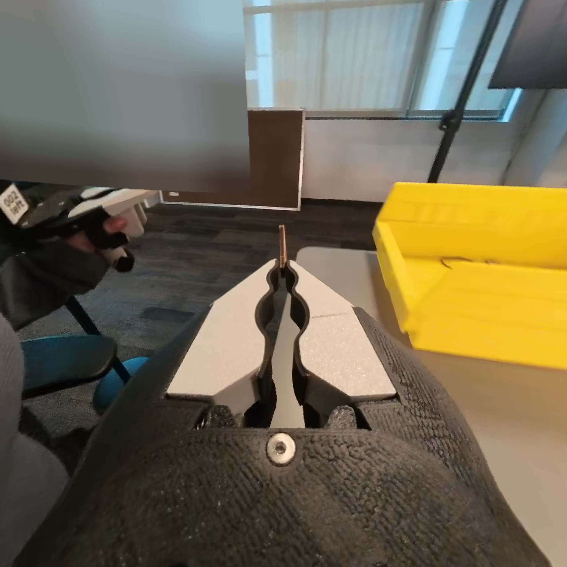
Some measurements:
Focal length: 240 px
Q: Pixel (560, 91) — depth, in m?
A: Roughly 1.63 m
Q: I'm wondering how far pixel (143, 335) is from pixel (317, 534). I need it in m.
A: Roughly 1.30 m
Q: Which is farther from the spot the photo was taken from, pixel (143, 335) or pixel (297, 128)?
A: Pixel (297, 128)
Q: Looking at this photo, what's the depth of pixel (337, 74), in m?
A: Roughly 1.97 m
